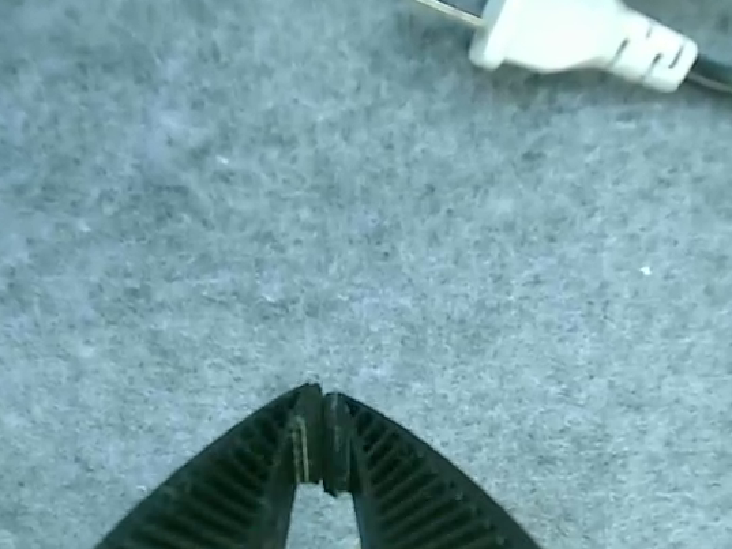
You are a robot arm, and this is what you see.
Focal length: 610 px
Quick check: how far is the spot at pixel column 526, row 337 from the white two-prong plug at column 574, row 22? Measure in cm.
approximately 7.0 cm

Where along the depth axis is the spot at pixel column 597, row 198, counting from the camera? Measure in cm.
approximately 13.0 cm

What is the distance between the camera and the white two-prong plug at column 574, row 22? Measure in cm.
approximately 10.5 cm

